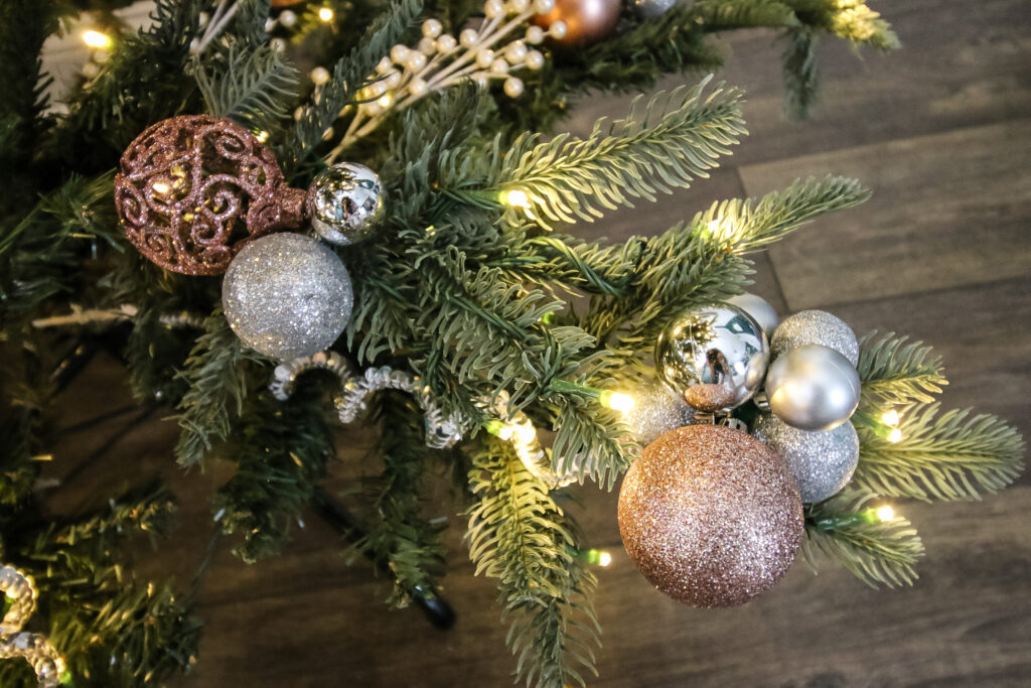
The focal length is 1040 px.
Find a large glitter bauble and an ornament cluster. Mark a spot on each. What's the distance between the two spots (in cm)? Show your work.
Large glitter bauble: pixel (201, 192), depth ≈ 38.6 cm
Ornament cluster: pixel (730, 470), depth ≈ 38.4 cm
Offset across the image ≈ 22.1 cm
Depth offset = 38.6 − 38.4 = 0.2 cm
Total distance = √(offset across the image² + depth offset²) = √(22.1² + 0.2²) = 22.1 cm
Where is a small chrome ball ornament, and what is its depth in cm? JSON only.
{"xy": [714, 357], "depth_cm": 39.6}
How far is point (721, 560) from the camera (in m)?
0.381
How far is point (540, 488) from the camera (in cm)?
41.6
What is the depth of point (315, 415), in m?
0.485
